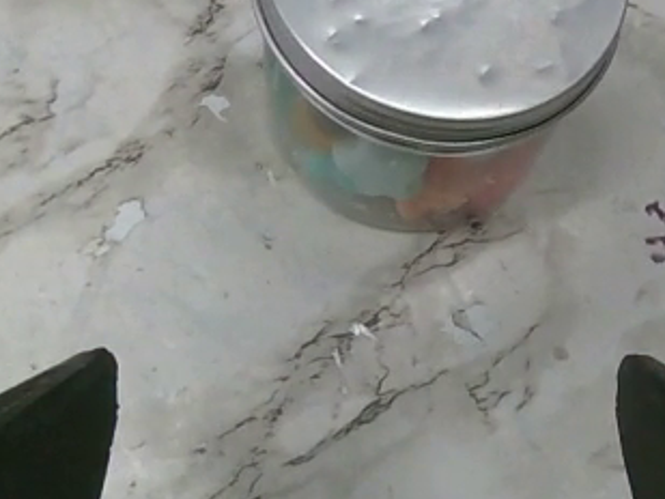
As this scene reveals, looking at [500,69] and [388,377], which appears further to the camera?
[388,377]

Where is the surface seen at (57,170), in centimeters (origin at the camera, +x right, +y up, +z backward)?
(-7.4, 2.1, -23.5)

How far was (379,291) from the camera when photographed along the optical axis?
0.228 meters

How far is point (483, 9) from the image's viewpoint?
18.1cm

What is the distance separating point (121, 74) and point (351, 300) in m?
0.093

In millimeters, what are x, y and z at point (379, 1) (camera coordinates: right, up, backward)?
(10, 53, -180)

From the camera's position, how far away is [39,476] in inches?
4.75

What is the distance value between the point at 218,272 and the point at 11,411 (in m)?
0.114

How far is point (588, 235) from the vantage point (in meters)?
0.236

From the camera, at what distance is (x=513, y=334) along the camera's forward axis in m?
0.226

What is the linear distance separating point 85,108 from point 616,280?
0.156 metres

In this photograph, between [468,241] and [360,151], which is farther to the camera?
[468,241]

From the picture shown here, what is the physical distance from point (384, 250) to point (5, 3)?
0.430ft

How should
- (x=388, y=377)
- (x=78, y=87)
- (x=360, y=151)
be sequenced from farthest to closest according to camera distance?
(x=78, y=87) → (x=388, y=377) → (x=360, y=151)

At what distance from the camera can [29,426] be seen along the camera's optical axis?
0.118m

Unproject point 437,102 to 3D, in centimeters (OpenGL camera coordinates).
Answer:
(2.2, 3.0, -17.4)

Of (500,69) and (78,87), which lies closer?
(500,69)

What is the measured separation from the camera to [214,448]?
0.213m

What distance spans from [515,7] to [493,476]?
116 millimetres

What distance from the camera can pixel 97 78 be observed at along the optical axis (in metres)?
0.245

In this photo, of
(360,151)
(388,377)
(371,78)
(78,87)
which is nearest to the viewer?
(371,78)

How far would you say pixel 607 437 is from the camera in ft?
0.714

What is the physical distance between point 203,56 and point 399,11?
3.42 inches
